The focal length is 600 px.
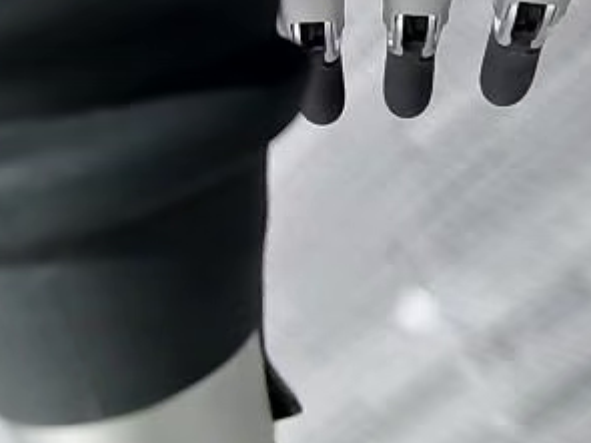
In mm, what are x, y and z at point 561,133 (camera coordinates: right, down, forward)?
(248, -81, 533)

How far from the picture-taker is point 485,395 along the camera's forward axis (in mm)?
595

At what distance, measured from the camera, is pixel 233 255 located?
0.064 meters

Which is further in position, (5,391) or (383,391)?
(383,391)

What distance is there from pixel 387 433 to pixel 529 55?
22.57 inches

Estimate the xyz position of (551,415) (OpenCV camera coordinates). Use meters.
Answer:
(0.237, 0.179, 0.553)

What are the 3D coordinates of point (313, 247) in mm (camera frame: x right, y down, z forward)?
(24, 30, 733)

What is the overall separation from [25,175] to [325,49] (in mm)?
111

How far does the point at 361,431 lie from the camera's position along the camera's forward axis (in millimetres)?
696

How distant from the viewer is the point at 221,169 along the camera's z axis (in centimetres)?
5.8

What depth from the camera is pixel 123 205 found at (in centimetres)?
5.4

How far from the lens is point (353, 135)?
688mm

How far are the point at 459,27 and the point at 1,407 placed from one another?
1.989ft

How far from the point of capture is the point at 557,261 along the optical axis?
0.541 m

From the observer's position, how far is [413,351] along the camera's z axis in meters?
0.647

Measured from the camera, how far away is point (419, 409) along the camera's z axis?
2.119ft

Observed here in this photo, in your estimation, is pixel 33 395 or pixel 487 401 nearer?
pixel 33 395

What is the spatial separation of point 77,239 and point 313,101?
0.372 feet

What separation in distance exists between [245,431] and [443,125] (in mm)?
578

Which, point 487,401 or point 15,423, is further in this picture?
point 487,401
